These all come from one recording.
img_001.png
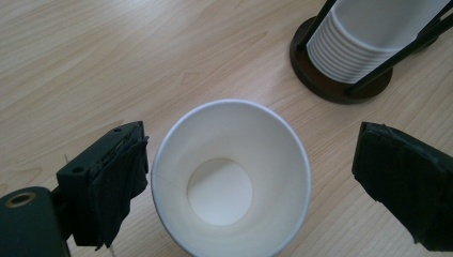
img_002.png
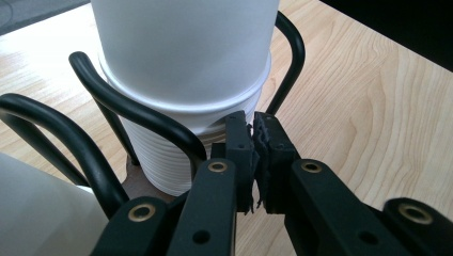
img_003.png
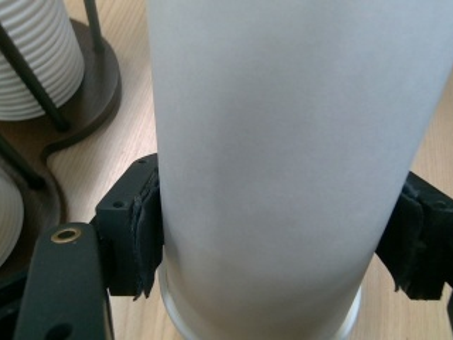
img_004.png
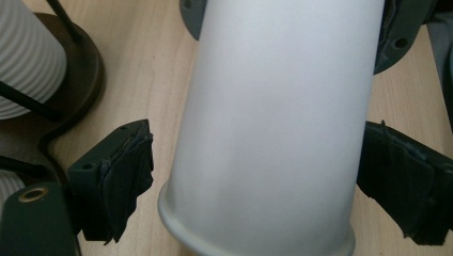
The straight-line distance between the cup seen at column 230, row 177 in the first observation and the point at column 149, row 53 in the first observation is 14.5 cm.
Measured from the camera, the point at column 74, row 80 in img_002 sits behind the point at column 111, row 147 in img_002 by 3.2 cm.
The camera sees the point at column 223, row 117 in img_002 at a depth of 9.2 cm.
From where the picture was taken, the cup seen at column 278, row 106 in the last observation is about 5.3 cm away.
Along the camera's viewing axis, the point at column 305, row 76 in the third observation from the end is 28.5 cm out.
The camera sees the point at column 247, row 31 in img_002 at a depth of 7.8 cm.
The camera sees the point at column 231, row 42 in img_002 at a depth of 7.8 cm.
